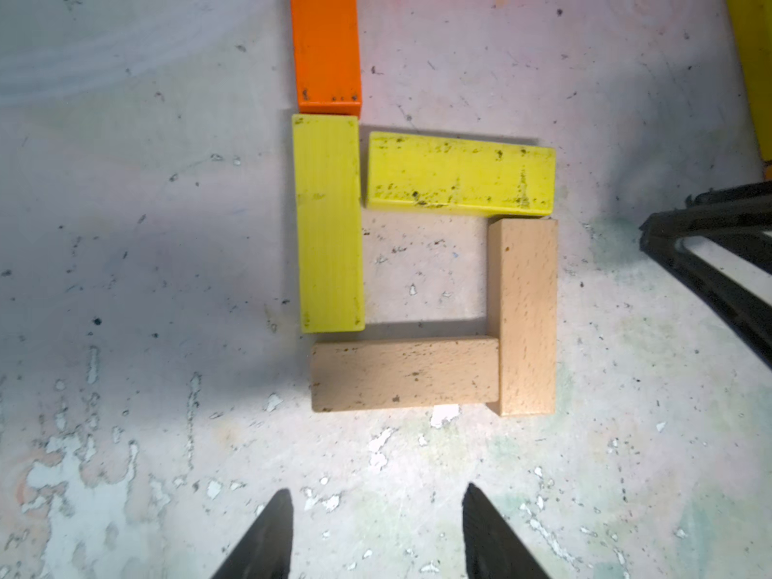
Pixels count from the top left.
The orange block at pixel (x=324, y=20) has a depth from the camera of 13.7 cm.
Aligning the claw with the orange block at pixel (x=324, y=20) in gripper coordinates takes 2.2 cm to the left and 12.7 cm up.
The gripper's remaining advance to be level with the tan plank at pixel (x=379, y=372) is 5.8 cm.
